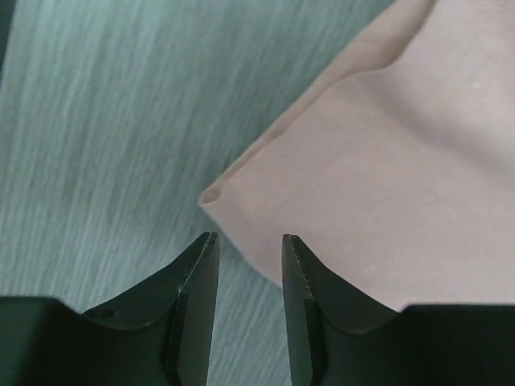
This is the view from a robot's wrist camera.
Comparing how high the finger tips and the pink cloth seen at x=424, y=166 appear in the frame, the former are lower.
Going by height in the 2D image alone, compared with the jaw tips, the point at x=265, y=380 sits lower.
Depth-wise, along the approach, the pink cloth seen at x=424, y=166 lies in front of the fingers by 50 millimetres.
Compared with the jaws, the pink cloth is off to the right.
